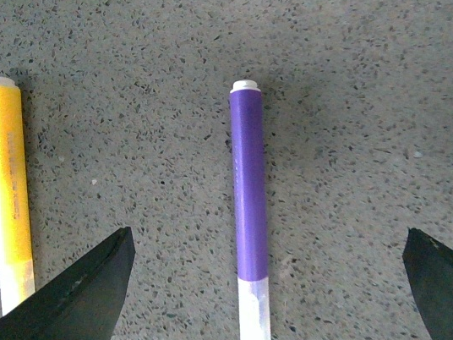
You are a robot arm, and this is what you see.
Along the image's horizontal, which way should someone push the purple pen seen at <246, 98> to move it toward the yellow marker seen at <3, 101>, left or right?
Left.

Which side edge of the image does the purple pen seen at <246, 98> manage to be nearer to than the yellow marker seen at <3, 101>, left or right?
Right.

